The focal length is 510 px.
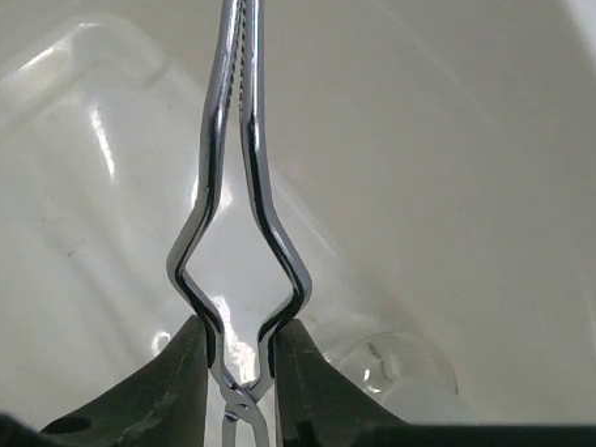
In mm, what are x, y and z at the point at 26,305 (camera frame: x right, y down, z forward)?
(-123, 37, 222)

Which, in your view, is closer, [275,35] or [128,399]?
[128,399]

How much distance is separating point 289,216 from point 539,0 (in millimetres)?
232

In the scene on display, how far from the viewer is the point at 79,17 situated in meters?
0.228

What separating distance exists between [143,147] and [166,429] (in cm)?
19.3

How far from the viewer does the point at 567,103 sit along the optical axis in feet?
1.228

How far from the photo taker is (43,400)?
0.225m

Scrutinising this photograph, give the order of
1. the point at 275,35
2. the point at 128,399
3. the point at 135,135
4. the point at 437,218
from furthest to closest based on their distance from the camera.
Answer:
the point at 437,218 → the point at 275,35 → the point at 135,135 → the point at 128,399

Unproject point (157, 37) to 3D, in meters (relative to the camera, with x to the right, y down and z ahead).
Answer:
(-0.066, -0.087, 0.244)

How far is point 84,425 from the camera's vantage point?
69 mm

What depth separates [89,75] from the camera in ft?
0.761

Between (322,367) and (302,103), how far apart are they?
204 millimetres

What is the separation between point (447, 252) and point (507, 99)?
0.363ft

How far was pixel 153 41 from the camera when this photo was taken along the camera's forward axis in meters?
0.244

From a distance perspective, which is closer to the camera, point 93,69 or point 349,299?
point 93,69

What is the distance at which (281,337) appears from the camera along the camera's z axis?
11.9 cm

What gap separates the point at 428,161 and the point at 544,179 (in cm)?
9.9

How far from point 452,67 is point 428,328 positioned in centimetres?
16.2

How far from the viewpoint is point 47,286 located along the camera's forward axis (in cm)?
22.6

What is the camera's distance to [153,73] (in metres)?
0.244

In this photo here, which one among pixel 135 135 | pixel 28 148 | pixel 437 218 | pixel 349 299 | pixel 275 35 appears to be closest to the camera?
pixel 28 148

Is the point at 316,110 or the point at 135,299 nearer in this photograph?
the point at 135,299

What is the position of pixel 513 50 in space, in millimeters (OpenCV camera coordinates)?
(140, -112, 349)
